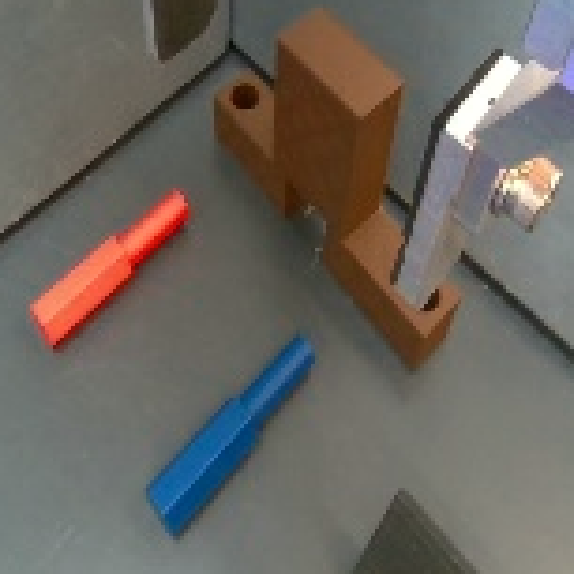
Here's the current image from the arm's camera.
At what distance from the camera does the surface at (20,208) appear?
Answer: 35.2 cm.
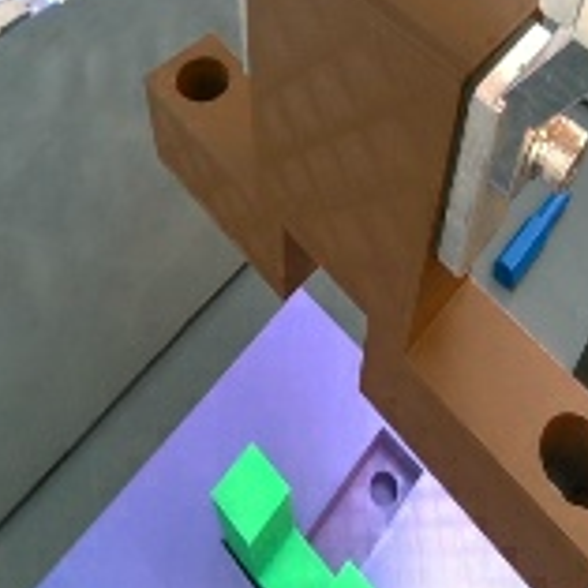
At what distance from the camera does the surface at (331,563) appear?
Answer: 36.9 cm.
